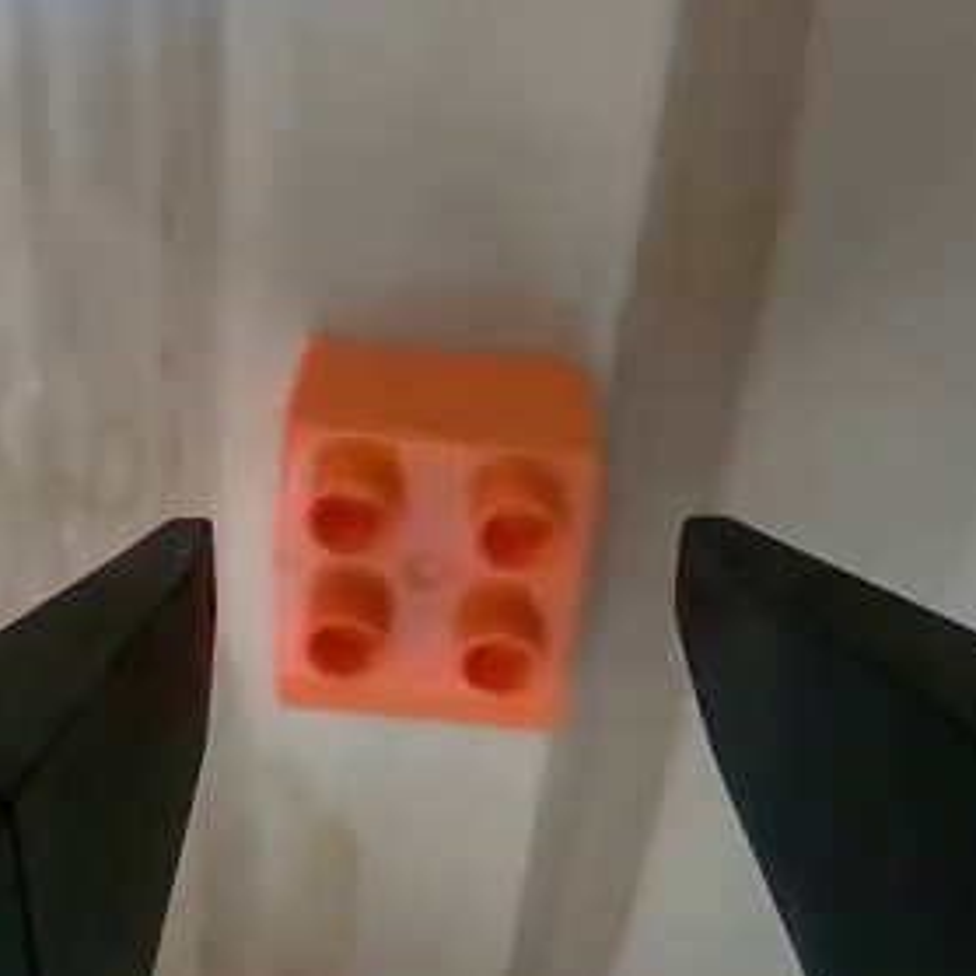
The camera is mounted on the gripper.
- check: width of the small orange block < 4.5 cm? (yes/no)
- Yes
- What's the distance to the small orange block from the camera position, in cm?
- 11.0 cm
